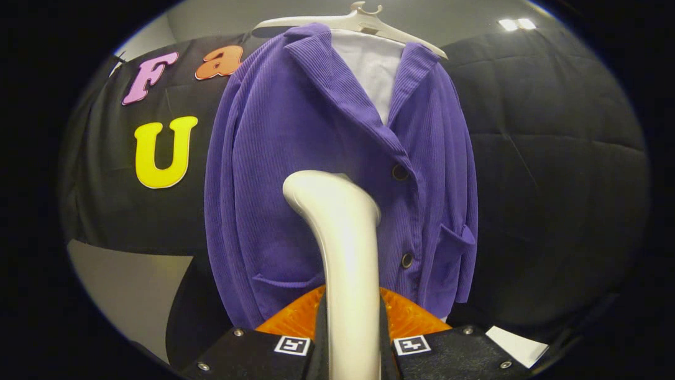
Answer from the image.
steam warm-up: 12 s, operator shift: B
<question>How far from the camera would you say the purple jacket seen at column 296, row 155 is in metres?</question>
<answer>About 0.207 m.</answer>
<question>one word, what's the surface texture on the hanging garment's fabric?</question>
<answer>Ribbed</answer>
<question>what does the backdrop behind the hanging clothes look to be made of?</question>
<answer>It looks like dark fabric.</answer>
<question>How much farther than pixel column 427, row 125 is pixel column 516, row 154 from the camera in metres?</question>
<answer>About 0.223 m.</answer>
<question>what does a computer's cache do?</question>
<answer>It keeps frequently used data close by so it can be accessed faster.</answer>
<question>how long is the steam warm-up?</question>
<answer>The steam warm-up is 12 s.</answer>
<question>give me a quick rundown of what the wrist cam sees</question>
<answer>A purple jacket with a white lining or garment inside hangs on a white hanger against a dark cloth backdrop. Colorful letters are stuck up on the left, and a white curved tool sticks up in front of the jacket. The gripper, with small black-and-white markers on it, is at the bottom edge.</answer>
